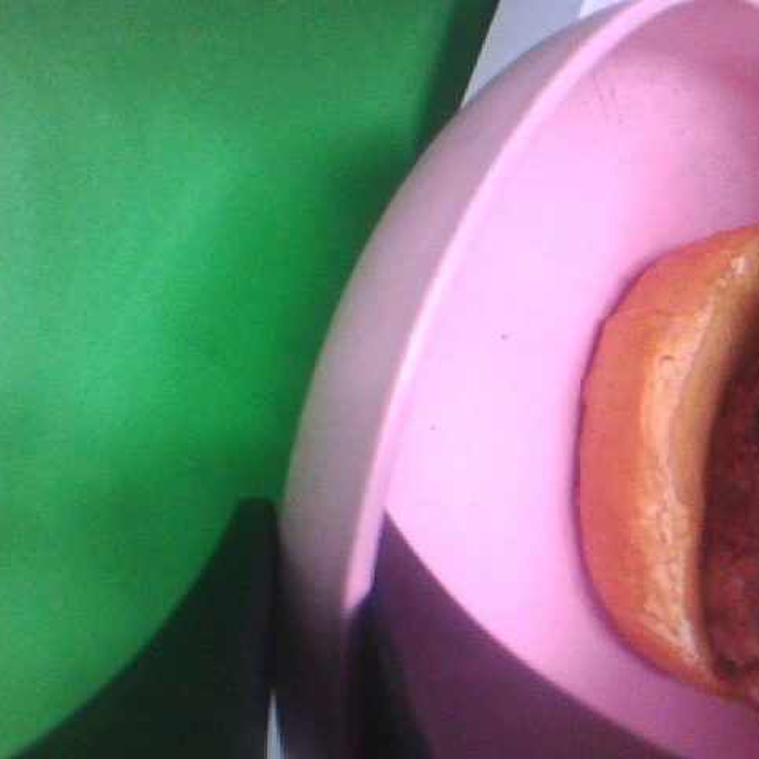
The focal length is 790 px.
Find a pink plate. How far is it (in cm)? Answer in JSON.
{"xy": [479, 396], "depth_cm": 14.4}
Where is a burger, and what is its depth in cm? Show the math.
Location: (687, 476)
Opposite edges: (685, 247), (685, 682)
Size in the image = 682 - 247 = 435 px
Actual size ~ 8.7 cm
Depth = focal length * actual size / size in the image = 790 * 8.7 / 435 = 15.8 cm
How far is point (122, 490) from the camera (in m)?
0.18
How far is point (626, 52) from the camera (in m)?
0.13
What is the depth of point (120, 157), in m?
0.17
